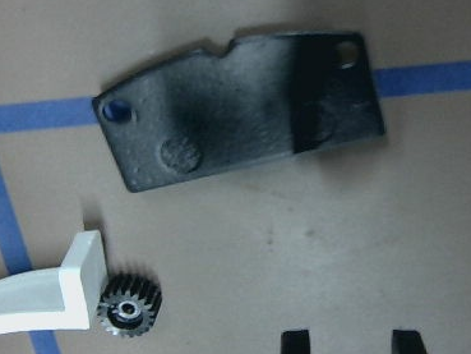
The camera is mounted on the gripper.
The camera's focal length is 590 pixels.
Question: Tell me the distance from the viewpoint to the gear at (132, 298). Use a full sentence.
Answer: The distance between the camera and the gear at (132, 298) comes out to 21.2cm.

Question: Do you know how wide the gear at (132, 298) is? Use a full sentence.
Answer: Side to side, the width of the gear at (132, 298) is about 2.1cm.

